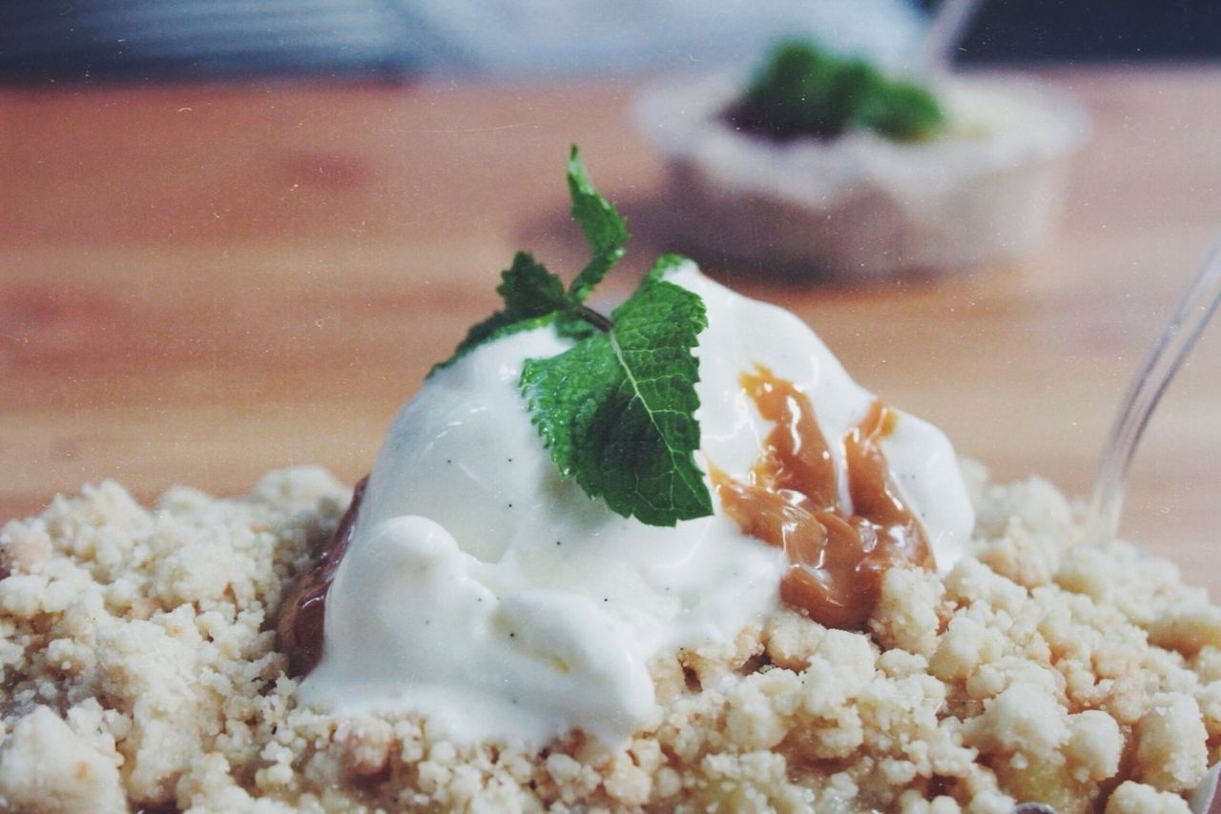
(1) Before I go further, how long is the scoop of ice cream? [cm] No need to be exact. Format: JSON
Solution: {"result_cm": 6}
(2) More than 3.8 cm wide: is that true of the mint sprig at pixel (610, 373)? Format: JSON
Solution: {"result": false}
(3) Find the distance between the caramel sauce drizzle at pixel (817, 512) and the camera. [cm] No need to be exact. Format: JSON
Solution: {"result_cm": 19}
